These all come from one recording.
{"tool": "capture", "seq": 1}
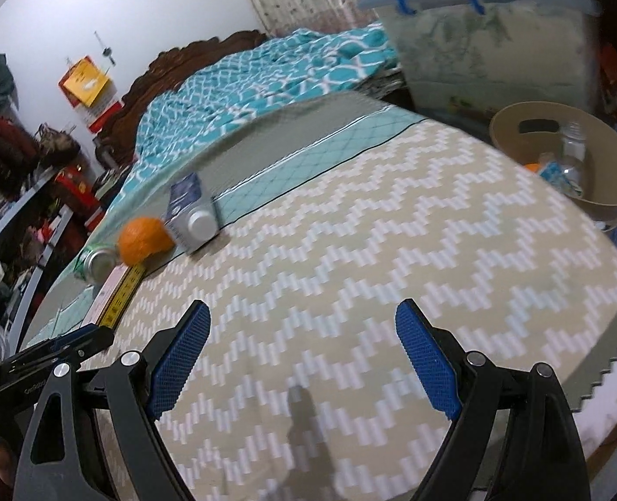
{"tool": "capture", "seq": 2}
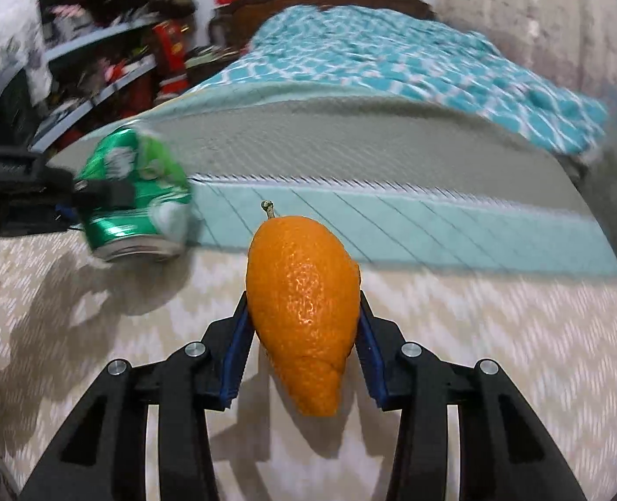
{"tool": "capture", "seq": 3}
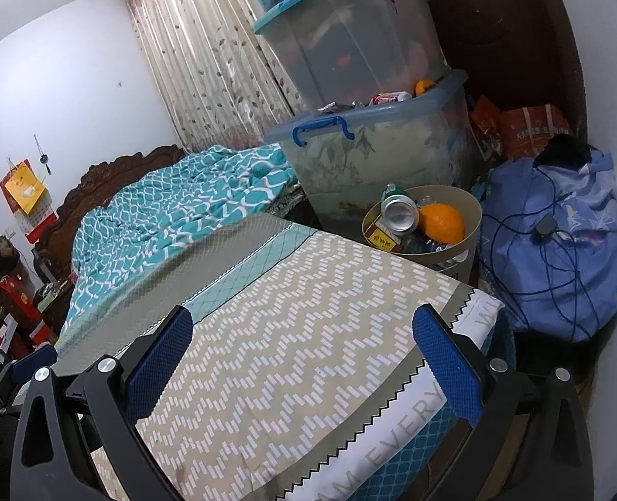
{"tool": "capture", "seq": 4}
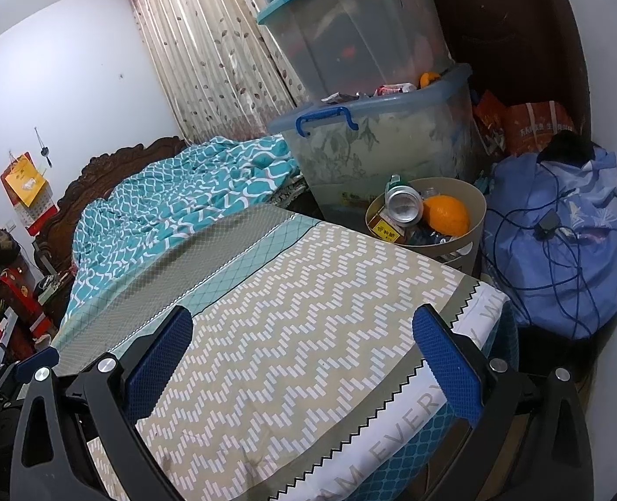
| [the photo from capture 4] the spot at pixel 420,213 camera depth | 38.5 cm |
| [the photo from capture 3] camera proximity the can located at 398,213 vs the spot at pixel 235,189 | the can located at 398,213 |
